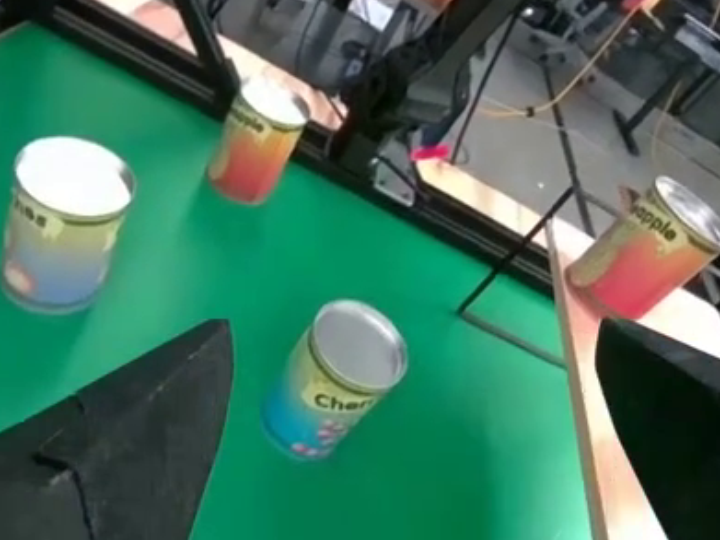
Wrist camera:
* **the orange-labelled can at (x=665, y=240) depth from viewpoint:** 16.1 inches
* **lateral gap to the orange-labelled can at (x=665, y=240):** right 7.6 inches
